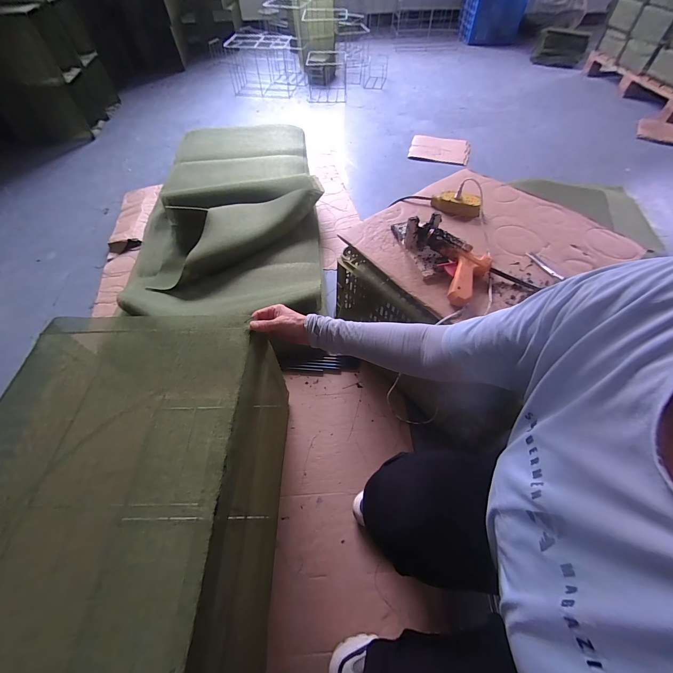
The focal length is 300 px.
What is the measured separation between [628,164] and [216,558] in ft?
8.212

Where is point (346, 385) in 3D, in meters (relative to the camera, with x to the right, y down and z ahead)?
(0.030, 0.152, 0.915)

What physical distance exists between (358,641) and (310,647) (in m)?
0.100

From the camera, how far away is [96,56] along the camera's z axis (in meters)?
1.813

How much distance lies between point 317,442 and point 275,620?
368mm

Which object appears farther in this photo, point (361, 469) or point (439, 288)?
point (361, 469)

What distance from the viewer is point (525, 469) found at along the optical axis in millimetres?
289

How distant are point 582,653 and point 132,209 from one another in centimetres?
182.1

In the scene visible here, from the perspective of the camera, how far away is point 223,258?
1.078 meters

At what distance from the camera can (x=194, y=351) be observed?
521 mm

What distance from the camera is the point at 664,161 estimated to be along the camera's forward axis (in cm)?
159.7

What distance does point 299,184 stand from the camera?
135.3cm

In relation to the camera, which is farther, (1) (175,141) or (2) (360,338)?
(1) (175,141)

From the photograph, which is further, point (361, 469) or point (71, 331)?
point (361, 469)

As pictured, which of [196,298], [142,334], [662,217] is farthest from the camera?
[662,217]

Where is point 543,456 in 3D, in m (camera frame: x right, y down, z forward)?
(0.192, 0.111, 0.276)

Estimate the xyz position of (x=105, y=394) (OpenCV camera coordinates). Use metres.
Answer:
(-0.374, 0.095, 0.481)

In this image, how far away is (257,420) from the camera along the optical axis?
2.716 ft

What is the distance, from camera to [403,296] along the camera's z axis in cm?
70.7

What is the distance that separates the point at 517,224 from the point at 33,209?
2.080 meters

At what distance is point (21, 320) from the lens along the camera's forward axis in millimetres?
1064

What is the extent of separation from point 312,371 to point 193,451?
52.9 centimetres

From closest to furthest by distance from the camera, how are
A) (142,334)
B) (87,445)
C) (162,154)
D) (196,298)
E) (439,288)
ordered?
(87,445) < (142,334) < (439,288) < (196,298) < (162,154)
